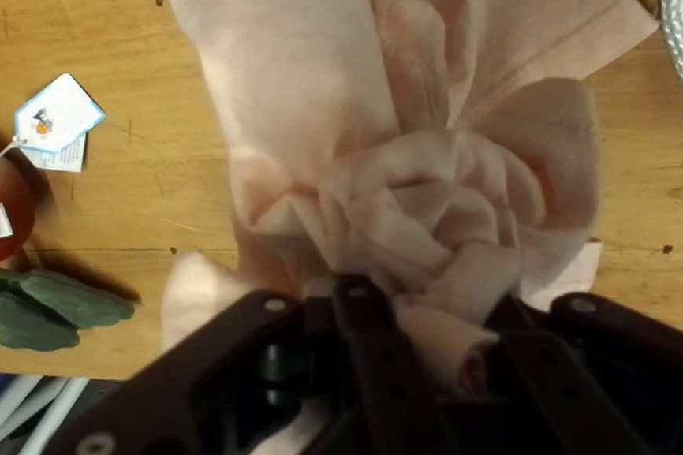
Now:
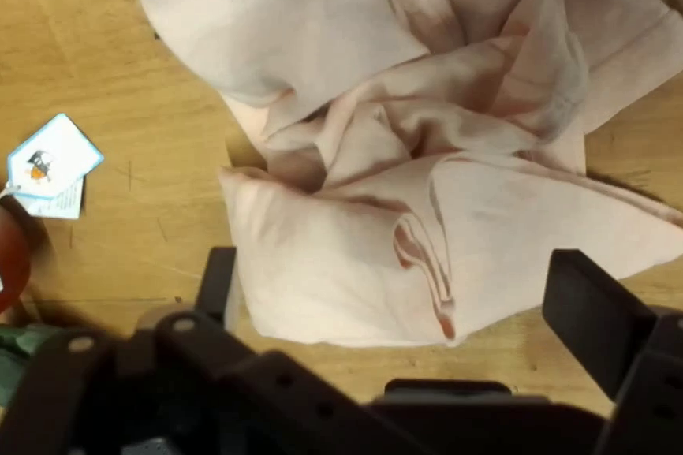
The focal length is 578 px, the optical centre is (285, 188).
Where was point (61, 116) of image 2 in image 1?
[66, 75]
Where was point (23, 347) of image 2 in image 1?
[26, 290]
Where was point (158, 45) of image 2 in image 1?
[160, 11]
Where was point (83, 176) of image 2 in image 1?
[86, 132]
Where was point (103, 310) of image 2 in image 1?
[102, 259]
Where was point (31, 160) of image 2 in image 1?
[37, 116]
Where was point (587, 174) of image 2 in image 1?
hidden
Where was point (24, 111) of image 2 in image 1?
[30, 70]
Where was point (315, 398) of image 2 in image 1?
on the gripper
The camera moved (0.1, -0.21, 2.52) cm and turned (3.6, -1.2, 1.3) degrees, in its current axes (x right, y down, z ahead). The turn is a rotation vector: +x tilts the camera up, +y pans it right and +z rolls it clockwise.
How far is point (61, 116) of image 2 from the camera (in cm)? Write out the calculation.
Same point in image 1: (66, 75)
Lens distortion: small
Without the rotation = (66, 75) rotated by (-3.6, 1.2, -1.3) degrees = (80, 118)
Parallax in x = 80 - 61 = 19 px
Pixels from centre = 80 - 285 = -205 px
Depth = (focal length · move right - pixels from centre · move ahead) / parallax = (578 · 0.1 - (-205) · 2.52) / 19 = (57.8 - (-516.6)) / 19 = 574.4 / 19 = 30.2 cm
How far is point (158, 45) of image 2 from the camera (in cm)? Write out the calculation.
Same point in image 1: (160, 11)
Lens distortion: small
Without the rotation = (160, 11) rotated by (-3.6, 1.2, -1.3) degrees = (171, 53)
Parallax in x = 171 - 158 = 13 px
Pixels from centre = 171 - 285 = -114 px
Depth = (focal length · move right - pixels from centre · move ahead) / parallax = (578 · 0.1 - (-114) · 2.52) / 13 = (57.8 - (-287.28)) / 13 = 345.08 / 13 = 26.5 cm
